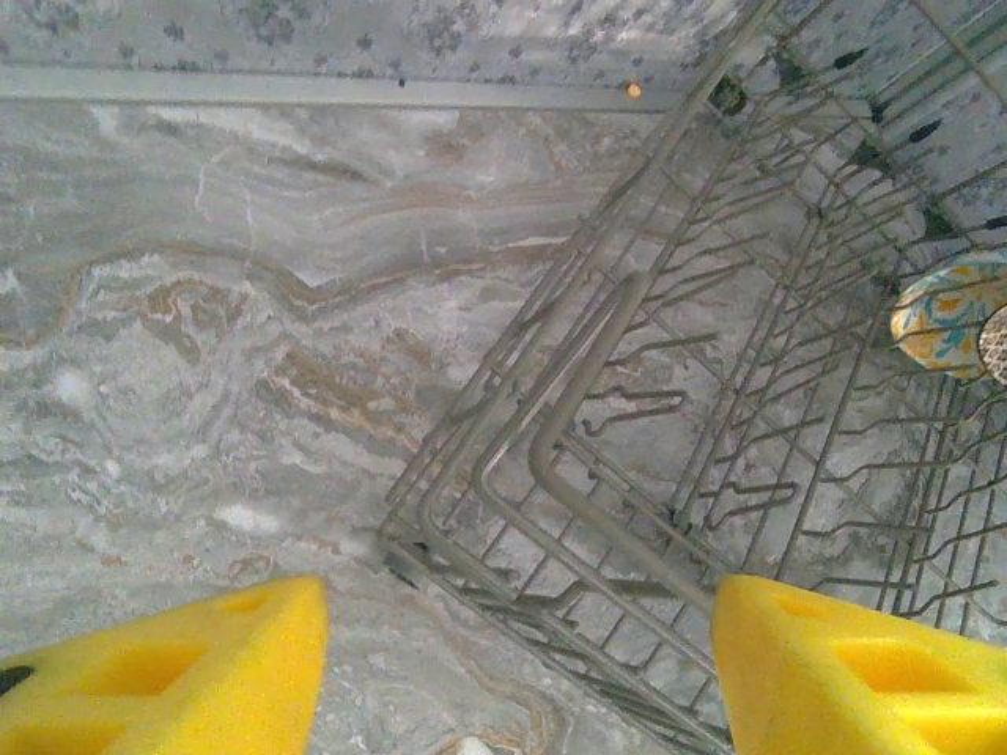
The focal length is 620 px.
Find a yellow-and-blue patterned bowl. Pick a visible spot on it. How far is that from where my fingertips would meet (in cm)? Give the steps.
Where the fingertips would meet: at (519, 610), depth ≈ 9.3 cm
Yellow-and-blue patterned bowl: at (938, 315), depth ≈ 52.8 cm
Forward = object depth − fingertip depth = 52.8 − 9.3 = 43.5 cm
Right of the fingertips ≈ 36.8 cm
Down from the fingertips ≈ -9.0 cm
Total distance = √(forward² + right² + down²) = √(43.5² + 36.8² + (-9.0)²) = 57.7 cm
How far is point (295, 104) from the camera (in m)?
0.409
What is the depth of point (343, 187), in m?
0.400
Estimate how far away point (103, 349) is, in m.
0.322
